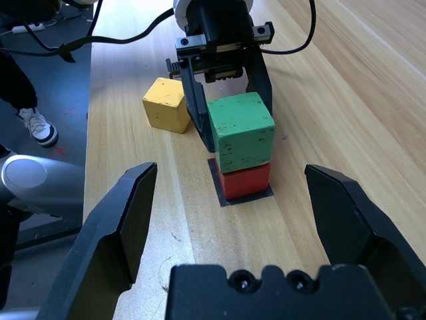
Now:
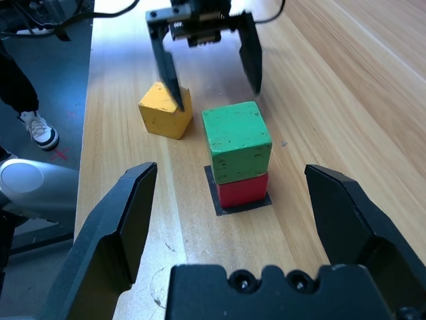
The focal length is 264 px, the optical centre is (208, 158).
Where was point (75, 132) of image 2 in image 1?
[74, 129]
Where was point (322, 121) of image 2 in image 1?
[322, 114]
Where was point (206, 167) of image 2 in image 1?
[209, 160]
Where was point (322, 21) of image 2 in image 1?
[321, 15]
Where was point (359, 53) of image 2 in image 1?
[357, 47]
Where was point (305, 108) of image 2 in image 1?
[305, 102]
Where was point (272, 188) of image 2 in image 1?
[274, 179]
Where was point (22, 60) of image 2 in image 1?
[19, 57]
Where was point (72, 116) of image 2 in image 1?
[71, 113]
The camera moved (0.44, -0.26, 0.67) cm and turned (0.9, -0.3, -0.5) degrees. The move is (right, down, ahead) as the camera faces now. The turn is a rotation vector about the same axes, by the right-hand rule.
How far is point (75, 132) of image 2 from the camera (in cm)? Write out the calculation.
Match in image 1: (74, 129)
Lens distortion: small
Without the rotation = (74, 129) rotated by (-0.9, 0.3, 0.5) degrees = (76, 132)
Parallax in x = 76 - 75 = 1 px, too small to triangulate
Depth: about 133.7 cm
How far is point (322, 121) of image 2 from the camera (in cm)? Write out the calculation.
Match in image 1: (322, 114)
Lens distortion: small
Without the rotation = (322, 114) rotated by (-0.9, 0.3, 0.5) degrees = (324, 119)
Parallax in x = 324 - 322 = 2 px, too small to triangulate
Depth: about 27.7 cm
